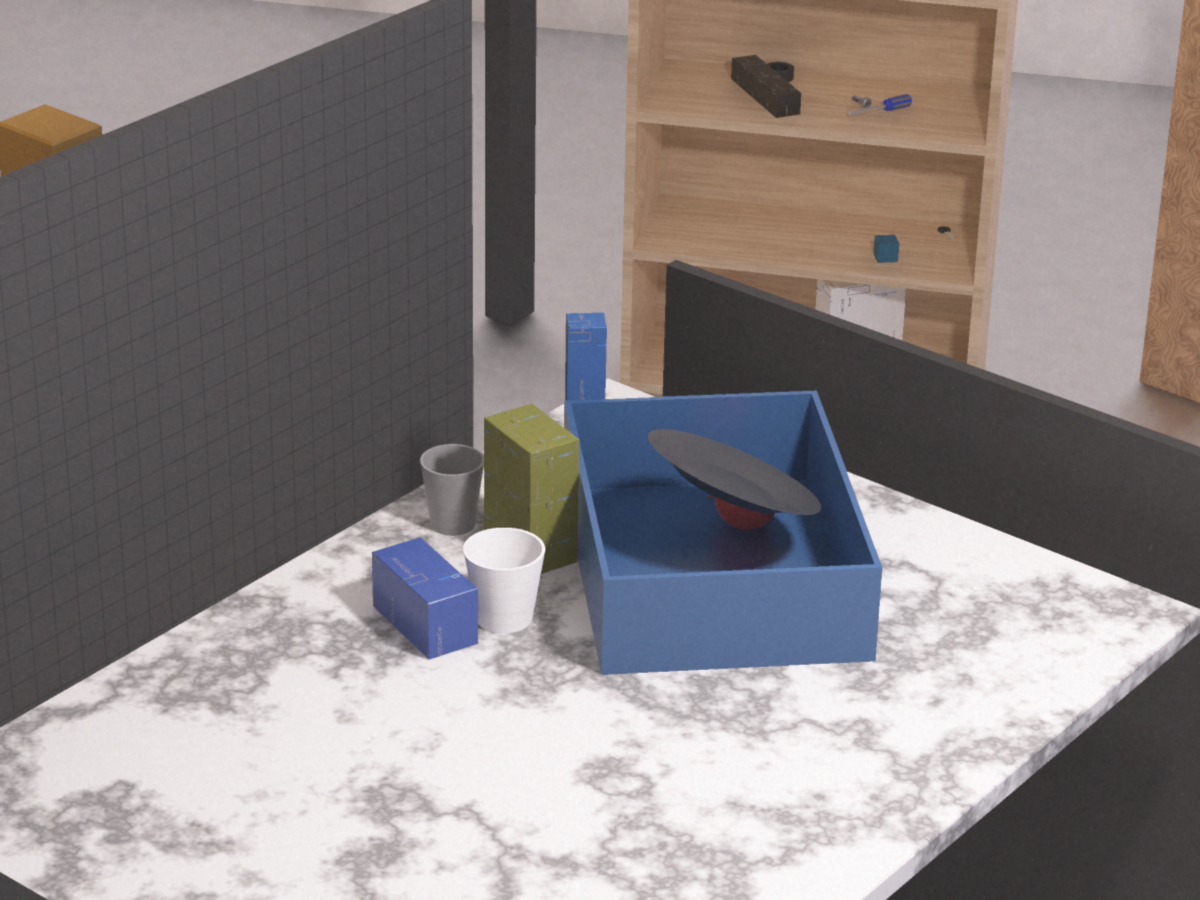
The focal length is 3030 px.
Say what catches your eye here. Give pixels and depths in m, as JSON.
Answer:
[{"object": "cup", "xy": [504, 576], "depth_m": 3.280}, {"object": "box", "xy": [425, 598], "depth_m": 3.253}]

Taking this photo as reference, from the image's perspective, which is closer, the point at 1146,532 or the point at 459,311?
the point at 1146,532

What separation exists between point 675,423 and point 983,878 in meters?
0.816

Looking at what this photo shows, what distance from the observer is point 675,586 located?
3.216 m

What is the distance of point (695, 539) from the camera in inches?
137.99

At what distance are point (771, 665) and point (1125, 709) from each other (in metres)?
0.622

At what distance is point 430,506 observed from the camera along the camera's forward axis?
3500 millimetres

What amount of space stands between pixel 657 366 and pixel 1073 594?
6.762ft

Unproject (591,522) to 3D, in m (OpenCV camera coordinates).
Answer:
(-0.009, 0.079, 3.306)

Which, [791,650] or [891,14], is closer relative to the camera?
[791,650]

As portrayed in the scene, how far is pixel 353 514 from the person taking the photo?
12.855ft

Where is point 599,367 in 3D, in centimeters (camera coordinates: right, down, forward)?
(-0.1, -9.7, 355.5)

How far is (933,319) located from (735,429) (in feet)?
6.324

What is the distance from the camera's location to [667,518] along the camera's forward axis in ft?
11.632

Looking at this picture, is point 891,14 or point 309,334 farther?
point 891,14

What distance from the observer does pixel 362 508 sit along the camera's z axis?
12.891 feet

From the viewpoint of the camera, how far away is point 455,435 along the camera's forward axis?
4041 mm

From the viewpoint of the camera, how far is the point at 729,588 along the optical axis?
322.5 centimetres
